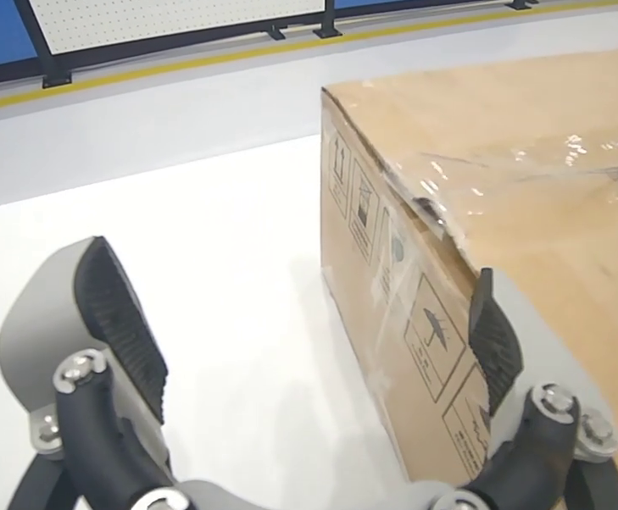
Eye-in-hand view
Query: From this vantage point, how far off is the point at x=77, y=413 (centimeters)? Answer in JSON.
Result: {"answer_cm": 7.1}
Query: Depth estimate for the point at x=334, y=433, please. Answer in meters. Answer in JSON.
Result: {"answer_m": 0.261}
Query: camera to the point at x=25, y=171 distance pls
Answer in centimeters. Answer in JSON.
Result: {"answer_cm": 147.5}
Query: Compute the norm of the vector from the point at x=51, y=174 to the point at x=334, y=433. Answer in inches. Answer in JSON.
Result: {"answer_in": 62.6}
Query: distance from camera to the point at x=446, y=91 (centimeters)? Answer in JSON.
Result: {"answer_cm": 21.1}
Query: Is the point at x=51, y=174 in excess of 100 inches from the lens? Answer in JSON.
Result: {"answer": false}
